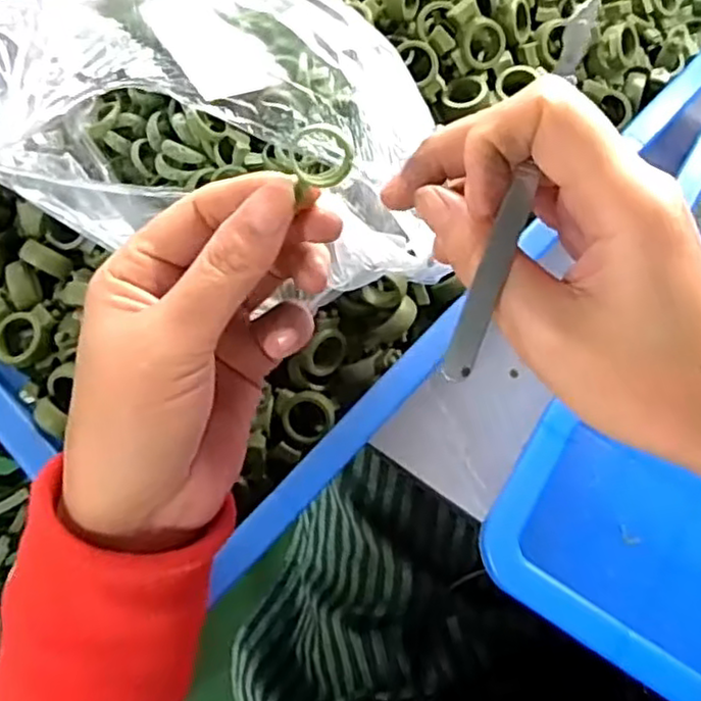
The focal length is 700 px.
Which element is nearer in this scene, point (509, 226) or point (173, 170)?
point (509, 226)

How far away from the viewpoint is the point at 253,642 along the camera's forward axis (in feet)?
1.905

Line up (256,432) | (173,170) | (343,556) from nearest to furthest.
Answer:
(173,170) < (256,432) < (343,556)

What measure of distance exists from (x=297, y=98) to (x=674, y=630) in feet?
1.140

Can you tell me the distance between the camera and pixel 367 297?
14.25 inches

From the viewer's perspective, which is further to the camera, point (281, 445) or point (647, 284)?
point (281, 445)

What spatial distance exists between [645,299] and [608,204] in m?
0.028

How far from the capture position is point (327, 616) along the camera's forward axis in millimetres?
528

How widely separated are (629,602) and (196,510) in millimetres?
269

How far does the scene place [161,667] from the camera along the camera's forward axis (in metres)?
0.272

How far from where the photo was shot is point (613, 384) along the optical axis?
0.676 feet

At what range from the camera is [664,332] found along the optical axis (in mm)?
197

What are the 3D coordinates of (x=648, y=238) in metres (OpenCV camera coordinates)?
(0.082, -0.032, 0.191)

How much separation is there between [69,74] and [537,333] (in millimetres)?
213

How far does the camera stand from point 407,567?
52.2 cm

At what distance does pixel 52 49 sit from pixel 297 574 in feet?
1.486

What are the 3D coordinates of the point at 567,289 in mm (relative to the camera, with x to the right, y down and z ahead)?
(65, -19, 209)

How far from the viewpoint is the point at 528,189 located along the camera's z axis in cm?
21.4

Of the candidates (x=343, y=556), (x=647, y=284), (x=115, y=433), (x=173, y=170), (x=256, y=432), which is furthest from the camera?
(x=343, y=556)

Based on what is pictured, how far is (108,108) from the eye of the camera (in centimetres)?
33.9

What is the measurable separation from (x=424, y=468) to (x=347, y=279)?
0.513ft

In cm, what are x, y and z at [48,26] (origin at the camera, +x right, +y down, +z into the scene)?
(-12.5, -13.5, 27.9)

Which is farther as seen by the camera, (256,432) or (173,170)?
(256,432)
